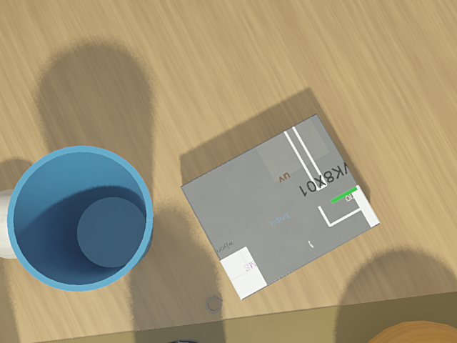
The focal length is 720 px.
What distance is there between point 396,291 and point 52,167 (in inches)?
8.41

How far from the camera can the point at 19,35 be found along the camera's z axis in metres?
0.452

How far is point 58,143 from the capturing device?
0.441m

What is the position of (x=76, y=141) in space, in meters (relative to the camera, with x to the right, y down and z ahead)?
(-0.093, -0.018, 0.441)

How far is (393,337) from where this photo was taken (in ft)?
1.214

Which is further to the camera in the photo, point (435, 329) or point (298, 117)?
point (298, 117)

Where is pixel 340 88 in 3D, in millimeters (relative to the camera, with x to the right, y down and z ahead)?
(69, -52, 446)

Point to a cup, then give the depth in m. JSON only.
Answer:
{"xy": [80, 219], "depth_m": 0.430}

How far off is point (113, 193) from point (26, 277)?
0.241ft

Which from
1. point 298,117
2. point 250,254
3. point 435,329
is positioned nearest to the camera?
point 435,329

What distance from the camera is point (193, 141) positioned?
44.1cm

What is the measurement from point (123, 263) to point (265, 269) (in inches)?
3.40

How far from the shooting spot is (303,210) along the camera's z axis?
40.6 cm

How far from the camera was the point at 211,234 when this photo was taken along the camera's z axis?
0.404 m

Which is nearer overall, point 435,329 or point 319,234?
point 435,329

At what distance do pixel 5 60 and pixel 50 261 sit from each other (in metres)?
0.153

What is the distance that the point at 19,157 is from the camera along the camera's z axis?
1.443ft

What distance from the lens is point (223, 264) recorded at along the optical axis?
402 mm
